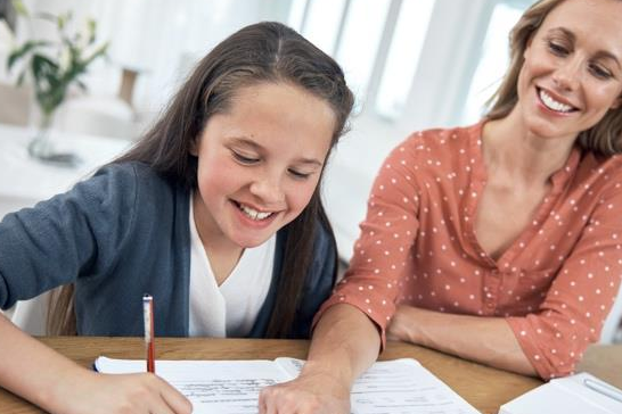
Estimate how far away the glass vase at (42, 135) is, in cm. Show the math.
Opposite edges: (53, 113), (37, 160)
True span ≈ 19.9 cm
Apparent span = √((53 − 37)² + (160 − 113)²) = 50 px
Focal length ≈ 730 px
Depth = focal length × true span ÷ apparent span = 730 × 19.9 ÷ 50 = 290.5 cm
